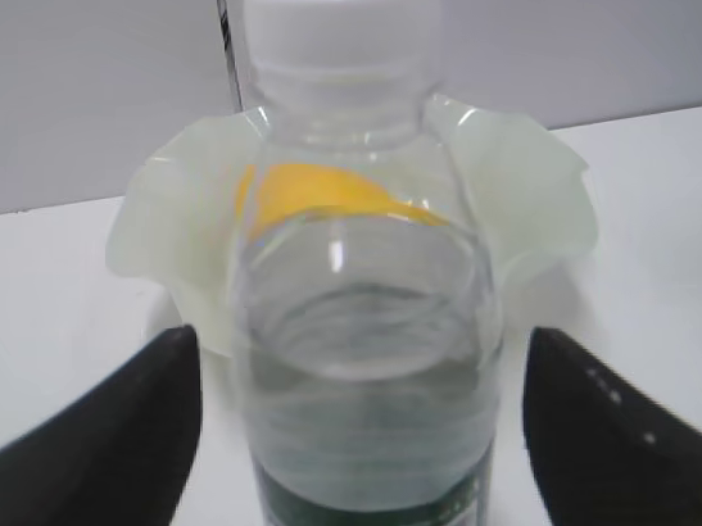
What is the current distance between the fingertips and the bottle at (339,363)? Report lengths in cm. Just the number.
1.2
